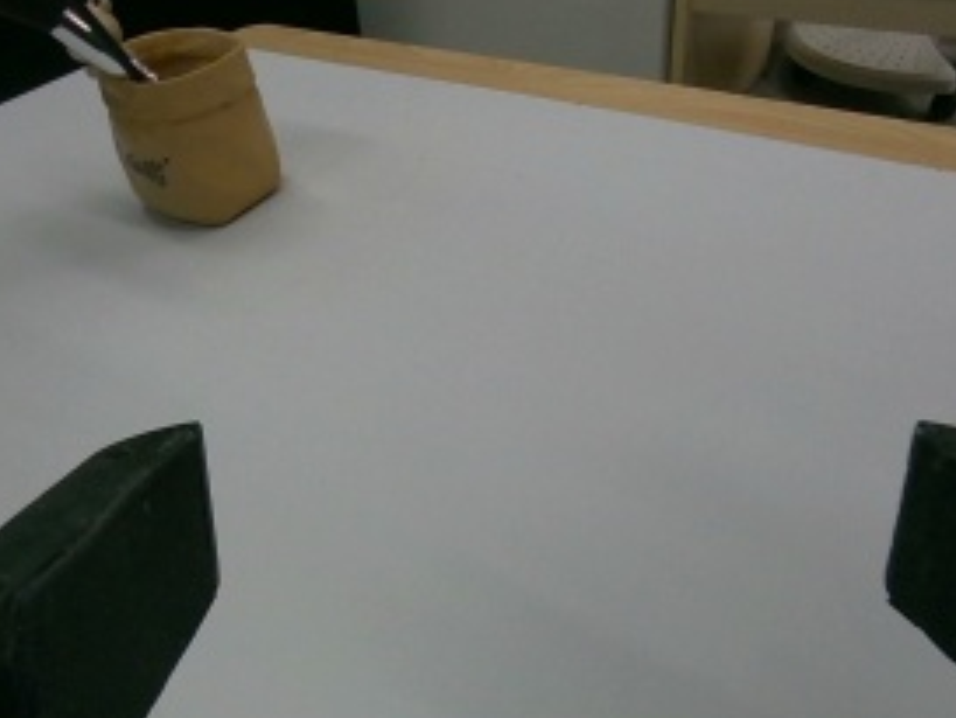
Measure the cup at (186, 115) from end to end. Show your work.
True size ≈ 10.4 cm
Edges: (160, 33), (220, 223)
Size in the image = √((220 − 160)² + (223 − 33)²) = 199 px
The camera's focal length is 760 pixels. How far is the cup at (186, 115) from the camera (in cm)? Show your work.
Distance from the camera = focal length × true size ÷ size in the image = 760 × 10.4 ÷ 199 = 39.7 cm
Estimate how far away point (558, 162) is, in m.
0.41
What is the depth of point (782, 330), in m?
0.30
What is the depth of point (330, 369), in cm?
30.8
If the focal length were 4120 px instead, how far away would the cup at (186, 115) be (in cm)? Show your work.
Distance from the camera = focal length × true size ÷ size in the image = 4120 × 10.4 ÷ 199 = 215.3 cm
